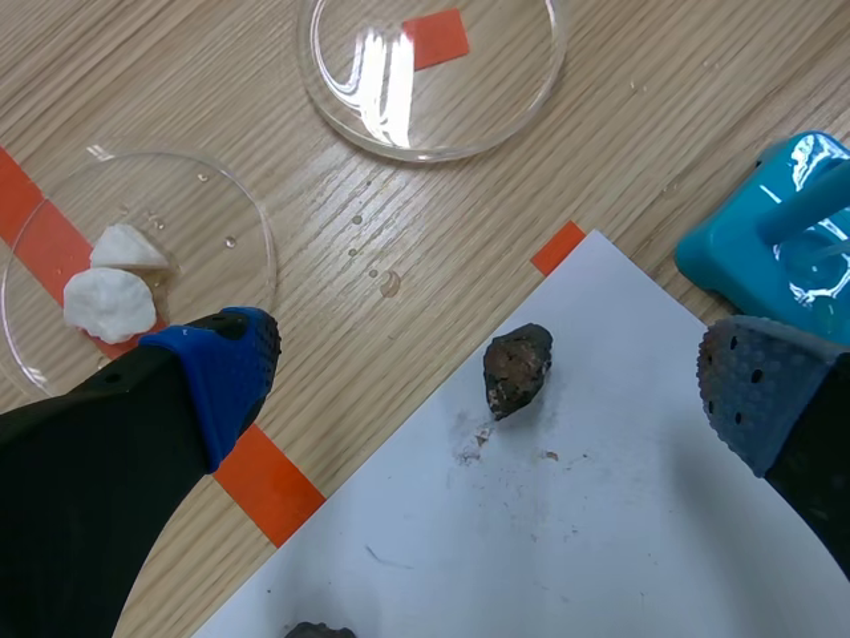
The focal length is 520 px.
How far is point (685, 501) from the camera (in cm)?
15.1
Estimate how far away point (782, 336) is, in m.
0.082
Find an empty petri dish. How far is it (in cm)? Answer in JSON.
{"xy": [425, 65], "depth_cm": 17.9}
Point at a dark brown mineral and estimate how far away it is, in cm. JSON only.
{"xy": [515, 370], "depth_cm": 14.0}
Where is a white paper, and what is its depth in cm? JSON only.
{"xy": [558, 532], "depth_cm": 15.1}
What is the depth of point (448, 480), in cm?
15.5
